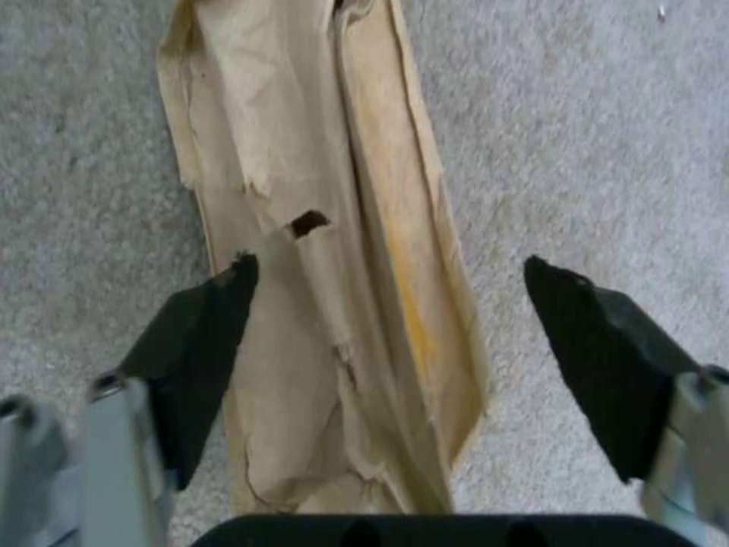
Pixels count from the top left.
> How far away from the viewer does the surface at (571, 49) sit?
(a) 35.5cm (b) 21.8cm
(b) 21.8cm
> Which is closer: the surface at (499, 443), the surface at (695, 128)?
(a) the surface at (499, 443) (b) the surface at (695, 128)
(a) the surface at (499, 443)
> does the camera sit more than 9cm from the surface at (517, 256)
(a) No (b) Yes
(b) Yes
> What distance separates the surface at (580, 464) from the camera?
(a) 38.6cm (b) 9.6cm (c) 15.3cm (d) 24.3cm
(d) 24.3cm
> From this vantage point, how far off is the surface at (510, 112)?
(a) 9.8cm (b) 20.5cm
(b) 20.5cm
